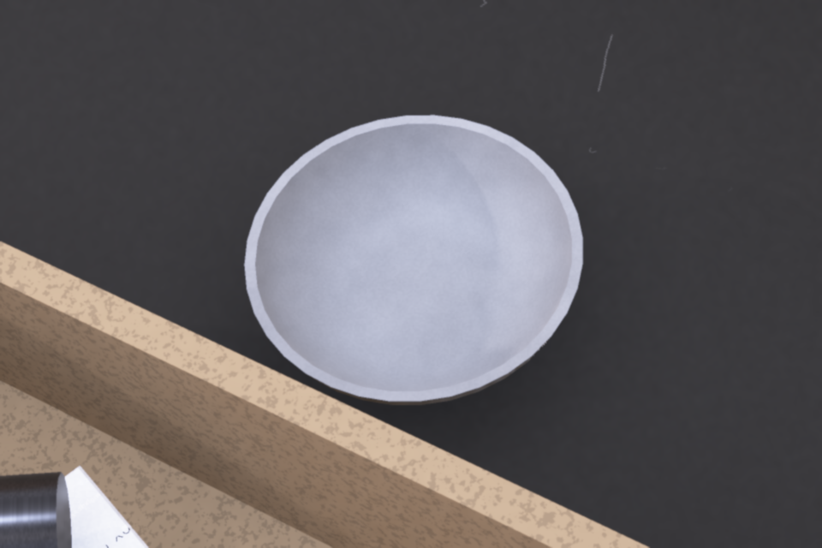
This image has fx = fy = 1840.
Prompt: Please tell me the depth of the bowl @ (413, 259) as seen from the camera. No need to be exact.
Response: Depth: 0.54 m.

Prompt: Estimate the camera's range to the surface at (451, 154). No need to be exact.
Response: I'd say 0.54 m.

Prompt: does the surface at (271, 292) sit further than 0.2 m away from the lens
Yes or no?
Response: yes

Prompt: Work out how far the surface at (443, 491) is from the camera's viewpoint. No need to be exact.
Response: Roughly 0.42 m.

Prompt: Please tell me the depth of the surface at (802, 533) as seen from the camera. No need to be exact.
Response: The depth is 0.49 m.

